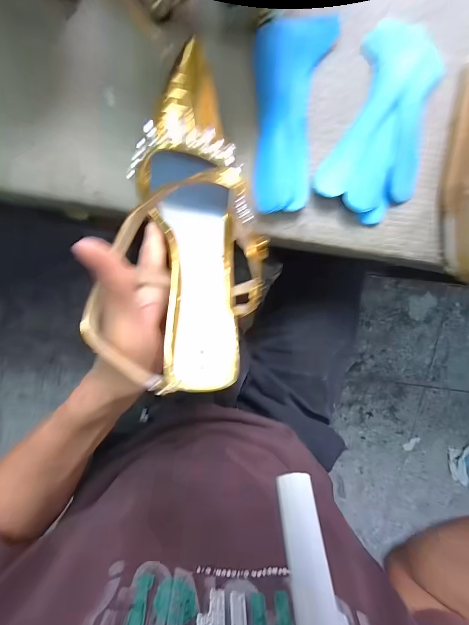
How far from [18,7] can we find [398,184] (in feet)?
1.24

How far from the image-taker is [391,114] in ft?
0.84

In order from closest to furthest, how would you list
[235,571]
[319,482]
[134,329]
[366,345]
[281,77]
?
[134,329]
[235,571]
[281,77]
[319,482]
[366,345]

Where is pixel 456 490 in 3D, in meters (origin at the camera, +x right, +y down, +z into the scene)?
(0.882, 0.709, 1.121)

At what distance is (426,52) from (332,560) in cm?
45.4

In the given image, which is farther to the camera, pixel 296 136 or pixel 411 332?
pixel 411 332

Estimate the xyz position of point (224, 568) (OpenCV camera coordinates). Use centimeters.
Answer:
(-0.7, 18.2, 20.1)

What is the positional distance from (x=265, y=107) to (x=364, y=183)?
0.12 meters

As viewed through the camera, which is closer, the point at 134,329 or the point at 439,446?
the point at 134,329

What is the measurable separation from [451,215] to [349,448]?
106.0 centimetres

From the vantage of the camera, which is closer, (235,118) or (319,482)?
(235,118)

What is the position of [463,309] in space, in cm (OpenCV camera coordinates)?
(82.6, -1.1, 101.9)

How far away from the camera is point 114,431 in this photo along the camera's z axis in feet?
1.16

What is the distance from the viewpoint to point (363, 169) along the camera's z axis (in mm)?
266

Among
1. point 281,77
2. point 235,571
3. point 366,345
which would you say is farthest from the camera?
point 366,345

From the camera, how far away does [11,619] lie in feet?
0.52

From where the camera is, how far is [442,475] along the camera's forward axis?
1.12m

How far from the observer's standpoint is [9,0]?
0.24m

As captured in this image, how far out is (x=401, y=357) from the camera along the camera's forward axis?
1036 mm

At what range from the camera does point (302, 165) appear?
0.26 meters

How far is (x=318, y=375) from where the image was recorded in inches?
15.53

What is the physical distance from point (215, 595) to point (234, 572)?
0.02 meters

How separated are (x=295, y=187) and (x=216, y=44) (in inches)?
5.72
